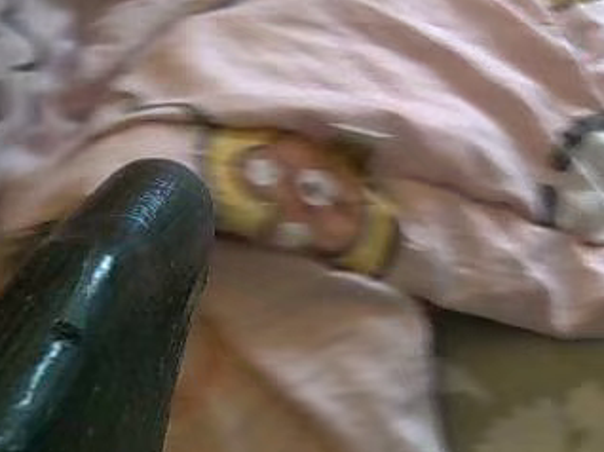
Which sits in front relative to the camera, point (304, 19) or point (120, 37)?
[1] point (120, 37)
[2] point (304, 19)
2
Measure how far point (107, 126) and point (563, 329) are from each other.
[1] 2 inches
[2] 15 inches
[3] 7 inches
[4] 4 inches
3
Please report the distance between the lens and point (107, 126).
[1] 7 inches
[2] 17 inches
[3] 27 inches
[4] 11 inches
4
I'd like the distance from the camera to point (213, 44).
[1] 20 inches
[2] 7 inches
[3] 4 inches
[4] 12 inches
4
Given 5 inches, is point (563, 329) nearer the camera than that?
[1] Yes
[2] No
2
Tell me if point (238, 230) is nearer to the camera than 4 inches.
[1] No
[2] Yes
1
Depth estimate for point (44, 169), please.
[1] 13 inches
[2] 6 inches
1
